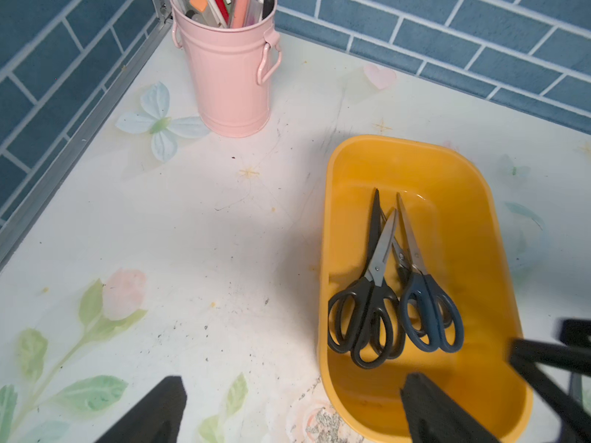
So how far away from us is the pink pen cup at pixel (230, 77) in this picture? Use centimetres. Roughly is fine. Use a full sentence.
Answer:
From where the picture was taken, the pink pen cup at pixel (230, 77) is about 25 centimetres away.
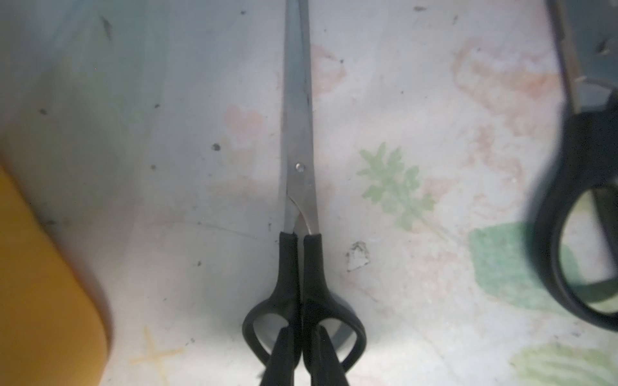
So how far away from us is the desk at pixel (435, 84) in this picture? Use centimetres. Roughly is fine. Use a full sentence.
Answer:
From where the picture was taken, the desk at pixel (435, 84) is about 8 centimetres away.
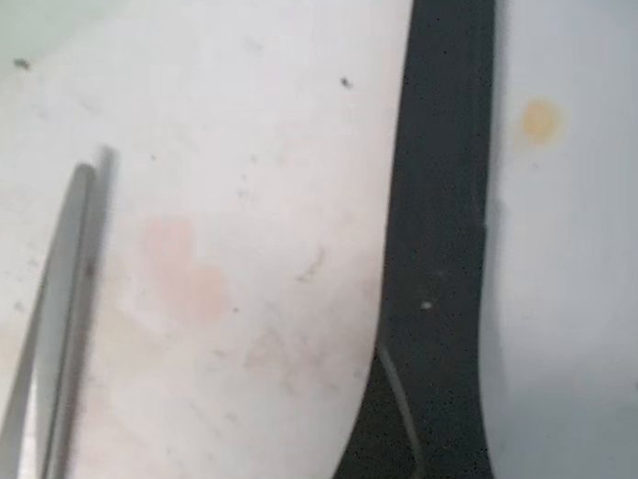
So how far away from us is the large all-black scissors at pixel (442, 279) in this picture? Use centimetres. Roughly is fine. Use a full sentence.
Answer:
From where the picture was taken, the large all-black scissors at pixel (442, 279) is about 9 centimetres away.
